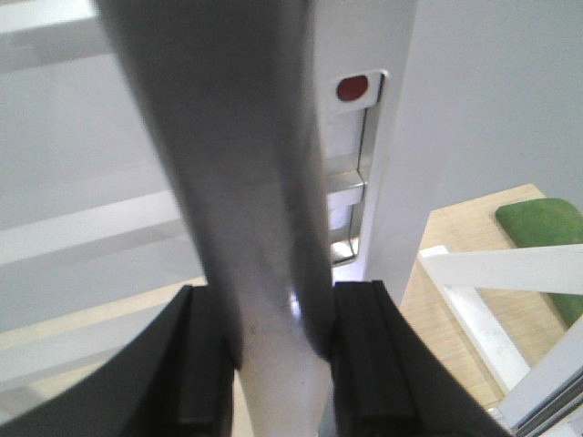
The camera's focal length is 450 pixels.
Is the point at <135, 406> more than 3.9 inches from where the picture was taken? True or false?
false
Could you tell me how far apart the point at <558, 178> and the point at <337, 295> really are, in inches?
I'd say 57.2 inches.
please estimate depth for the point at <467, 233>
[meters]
The camera is 1.230 meters from the point at <467, 233>.
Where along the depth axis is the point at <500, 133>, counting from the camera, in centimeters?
150.3 centimeters from the camera.
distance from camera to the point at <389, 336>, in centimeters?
It's 8.6 centimeters away.
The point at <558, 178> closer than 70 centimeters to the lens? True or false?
false
